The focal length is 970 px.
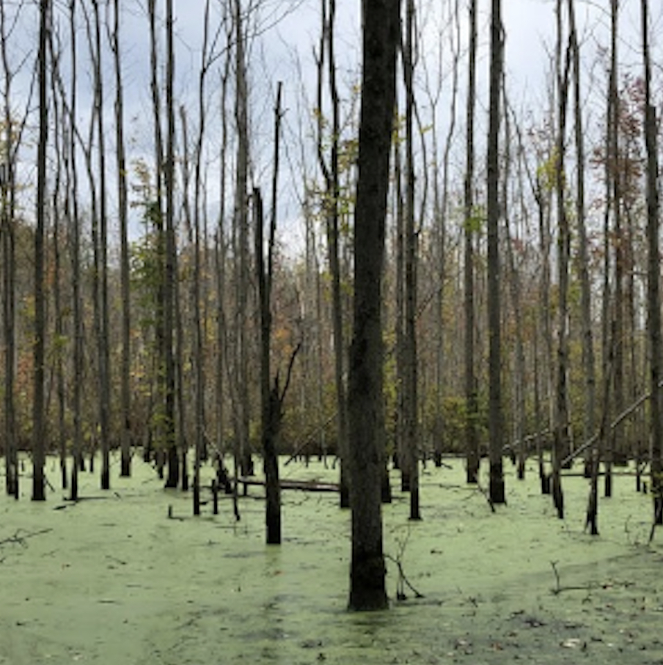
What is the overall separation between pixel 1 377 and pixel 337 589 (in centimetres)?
2156

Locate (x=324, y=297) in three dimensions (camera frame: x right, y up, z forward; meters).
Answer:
(-0.17, 0.89, 24.98)

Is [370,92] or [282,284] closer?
[370,92]

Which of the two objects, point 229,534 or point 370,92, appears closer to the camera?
point 370,92

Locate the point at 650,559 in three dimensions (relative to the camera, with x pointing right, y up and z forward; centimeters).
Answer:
(232, -164, 692)

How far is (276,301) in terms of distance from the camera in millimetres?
28474

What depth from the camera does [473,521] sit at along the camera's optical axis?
30.1 ft

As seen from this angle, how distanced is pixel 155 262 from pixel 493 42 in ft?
21.6

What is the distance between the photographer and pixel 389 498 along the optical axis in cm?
1077

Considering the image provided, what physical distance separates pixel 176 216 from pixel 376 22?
9303 mm

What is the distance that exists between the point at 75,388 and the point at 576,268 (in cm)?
727

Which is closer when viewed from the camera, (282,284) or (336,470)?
(336,470)

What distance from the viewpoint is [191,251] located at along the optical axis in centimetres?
2610

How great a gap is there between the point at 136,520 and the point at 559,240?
4967 millimetres

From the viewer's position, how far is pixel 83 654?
13.9 ft

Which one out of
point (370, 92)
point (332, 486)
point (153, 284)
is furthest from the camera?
point (153, 284)

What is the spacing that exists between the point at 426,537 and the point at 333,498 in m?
3.91

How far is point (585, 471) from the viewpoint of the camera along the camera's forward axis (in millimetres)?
11370

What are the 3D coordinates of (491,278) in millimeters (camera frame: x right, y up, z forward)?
(1695, 572, 10292)

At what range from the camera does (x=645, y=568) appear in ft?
21.3

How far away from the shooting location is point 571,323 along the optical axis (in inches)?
911

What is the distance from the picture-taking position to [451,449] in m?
21.6

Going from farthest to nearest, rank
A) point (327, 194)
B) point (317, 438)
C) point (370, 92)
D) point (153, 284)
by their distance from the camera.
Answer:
point (317, 438), point (153, 284), point (327, 194), point (370, 92)
